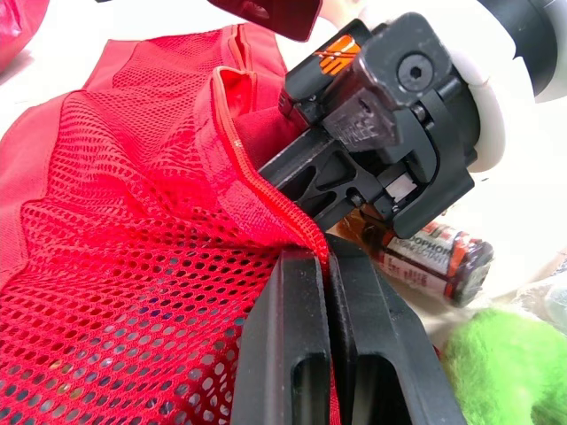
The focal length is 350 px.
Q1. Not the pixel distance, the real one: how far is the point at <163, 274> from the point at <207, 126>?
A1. 50 mm

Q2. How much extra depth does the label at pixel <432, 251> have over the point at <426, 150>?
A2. 32 mm

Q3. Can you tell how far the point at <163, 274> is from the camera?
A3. 113 mm

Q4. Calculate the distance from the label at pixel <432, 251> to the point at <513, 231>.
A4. 54 mm

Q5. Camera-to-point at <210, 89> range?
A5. 113 mm

